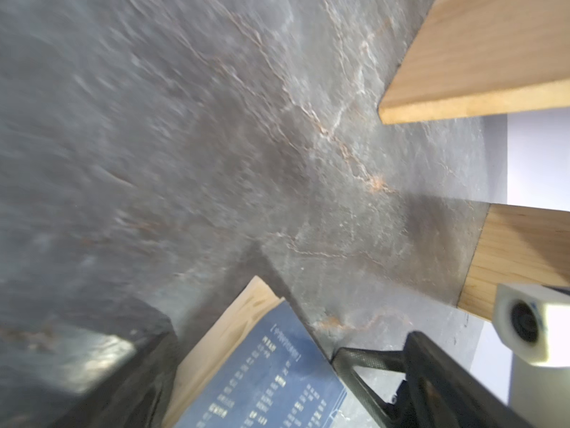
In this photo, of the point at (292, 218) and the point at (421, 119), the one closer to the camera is the point at (292, 218).
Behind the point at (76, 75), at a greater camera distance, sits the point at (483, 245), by 13.9 inches.
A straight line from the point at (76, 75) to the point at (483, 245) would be 21.5 inches long.
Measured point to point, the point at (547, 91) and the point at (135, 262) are 7.3 inches apart.
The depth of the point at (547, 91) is 4.2 inches.
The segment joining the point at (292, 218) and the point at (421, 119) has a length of 4.1 inches.
